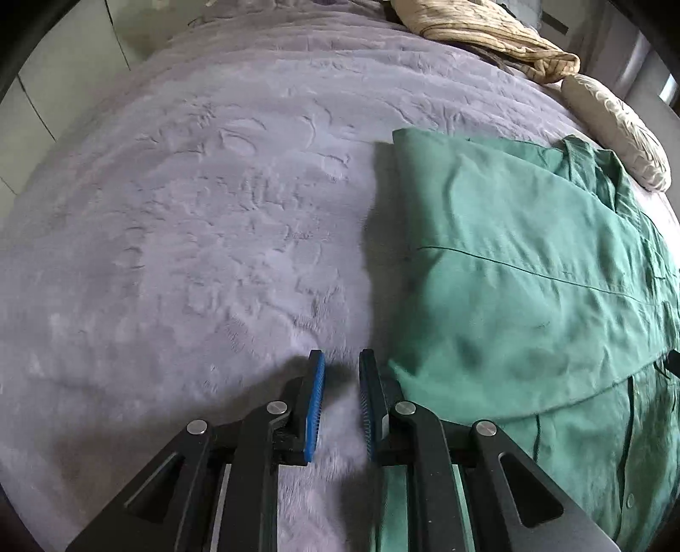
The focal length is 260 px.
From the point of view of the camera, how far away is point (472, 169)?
0.166 metres

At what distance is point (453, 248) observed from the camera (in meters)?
0.135

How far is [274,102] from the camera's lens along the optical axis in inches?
7.54

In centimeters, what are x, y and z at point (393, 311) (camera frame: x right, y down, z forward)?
(2.7, 1.2, 14.1)

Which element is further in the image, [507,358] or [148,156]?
[148,156]

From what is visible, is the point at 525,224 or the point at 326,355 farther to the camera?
the point at 525,224

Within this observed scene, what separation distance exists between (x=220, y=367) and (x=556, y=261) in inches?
8.97

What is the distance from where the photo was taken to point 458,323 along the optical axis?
124mm

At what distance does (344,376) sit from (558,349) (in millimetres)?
136

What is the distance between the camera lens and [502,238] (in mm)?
145

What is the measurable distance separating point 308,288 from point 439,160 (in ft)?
0.430

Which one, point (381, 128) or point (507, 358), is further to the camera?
point (381, 128)

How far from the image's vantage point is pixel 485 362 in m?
0.117

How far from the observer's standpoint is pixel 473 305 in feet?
0.421

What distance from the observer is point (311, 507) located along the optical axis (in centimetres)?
9.8

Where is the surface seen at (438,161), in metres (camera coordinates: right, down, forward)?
(0.070, -0.093, 0.166)

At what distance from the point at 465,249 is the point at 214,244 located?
0.474 feet
